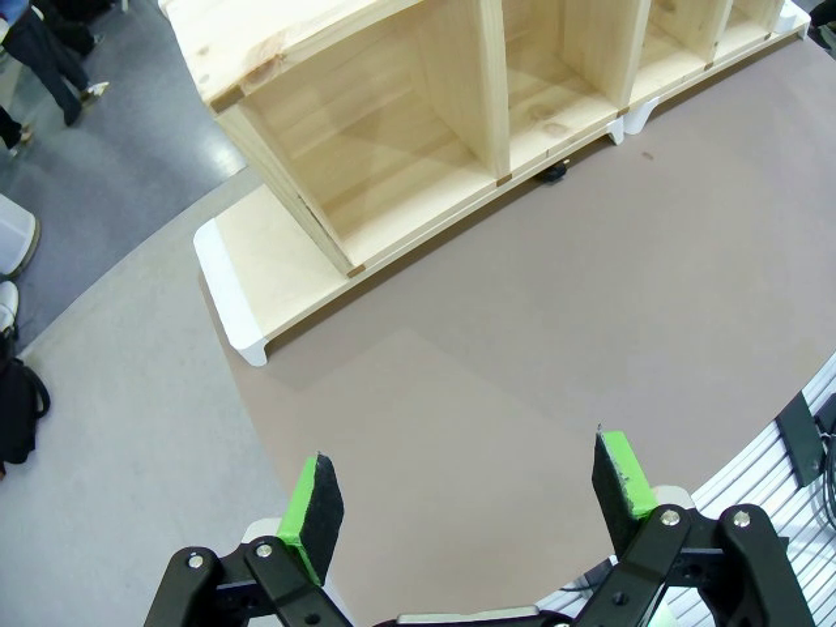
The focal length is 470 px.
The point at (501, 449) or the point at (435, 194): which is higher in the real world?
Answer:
The point at (435, 194)
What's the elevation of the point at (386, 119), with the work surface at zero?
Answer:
71 mm
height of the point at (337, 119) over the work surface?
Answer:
93 mm
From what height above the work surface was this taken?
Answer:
506 mm
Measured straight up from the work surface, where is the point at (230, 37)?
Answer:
345 mm
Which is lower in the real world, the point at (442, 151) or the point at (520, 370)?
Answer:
The point at (520, 370)
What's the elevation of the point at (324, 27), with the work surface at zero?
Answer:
342 mm
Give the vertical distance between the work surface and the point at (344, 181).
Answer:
71 mm
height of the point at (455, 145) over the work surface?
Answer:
67 mm
